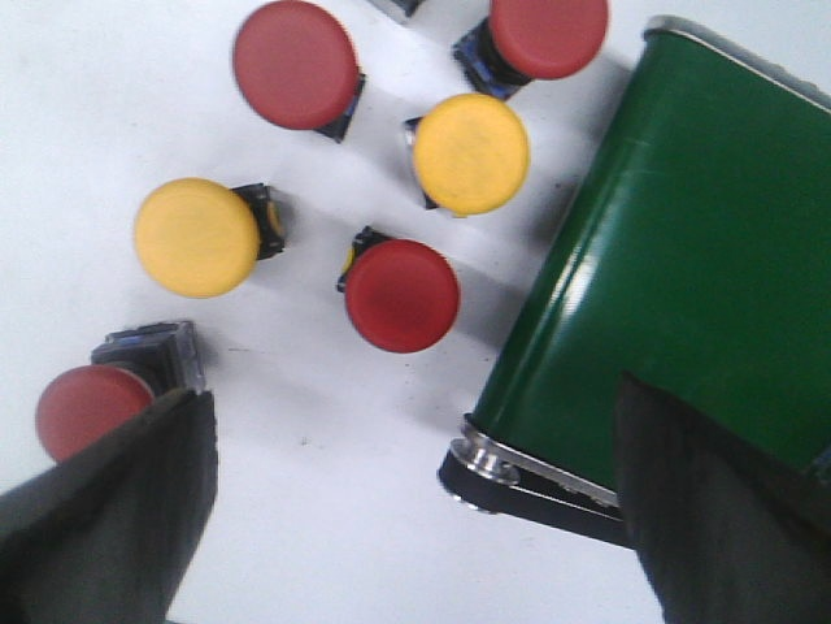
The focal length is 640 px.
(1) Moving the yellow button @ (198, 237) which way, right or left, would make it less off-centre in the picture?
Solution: right
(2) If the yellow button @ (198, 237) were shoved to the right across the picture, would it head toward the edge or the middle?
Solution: the middle
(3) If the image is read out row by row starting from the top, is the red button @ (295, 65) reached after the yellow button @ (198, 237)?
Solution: no
